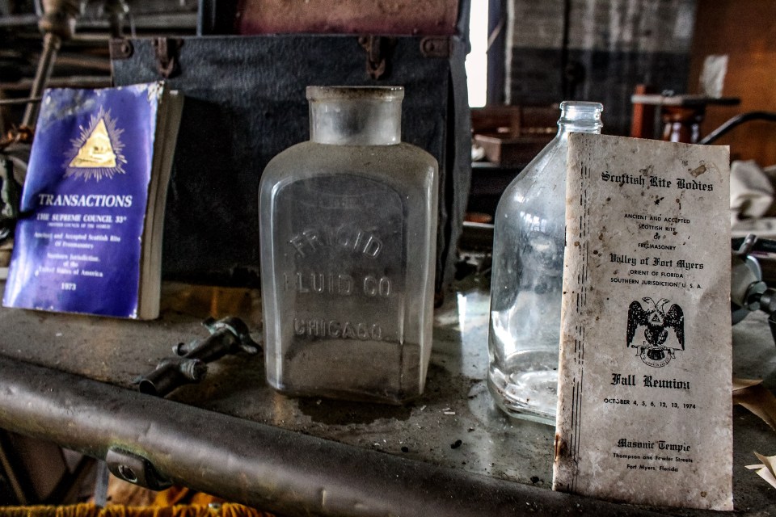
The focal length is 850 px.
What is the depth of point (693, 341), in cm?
50.3
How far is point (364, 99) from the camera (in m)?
0.589
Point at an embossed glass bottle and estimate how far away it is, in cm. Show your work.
Pixel: (531, 275)
Endpoints: (514, 414), (563, 103)
Size in pixels = √((563 − 514)² + (414 − 103)²) = 315 px
True size ≈ 22.5 cm
Depth = focal length × true size / size in pixels = 850 × 22.5 / 315 = 60.7 cm
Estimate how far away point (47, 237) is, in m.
0.775
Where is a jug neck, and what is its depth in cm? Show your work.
Pixel: (356, 115)
Endpoints: (309, 114), (401, 115)
Size in pixels = √((401 − 309)² + (115 − 114)²) = 92 px
True size ≈ 6.5 cm
Depth = focal length × true size / size in pixels = 850 × 6.5 / 92 = 60.1 cm
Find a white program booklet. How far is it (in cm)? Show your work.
Pixel: (647, 324)
Endpoints: (643, 140), (647, 502)
Size in pixels = √((647 − 643)² + (502 − 140)²) = 362 px
True size ≈ 21.5 cm
Depth = focal length × true size / size in pixels = 850 × 21.5 / 362 = 50.5 cm
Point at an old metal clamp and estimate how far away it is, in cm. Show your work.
Pixel: (199, 356)
Endpoints: (141, 390), (247, 327)
Size in pixels = √((247 − 141)² + (390 − 327)²) = 123 px
True size ≈ 9.7 cm
Depth = focal length × true size / size in pixels = 850 × 9.7 / 123 = 67.0 cm
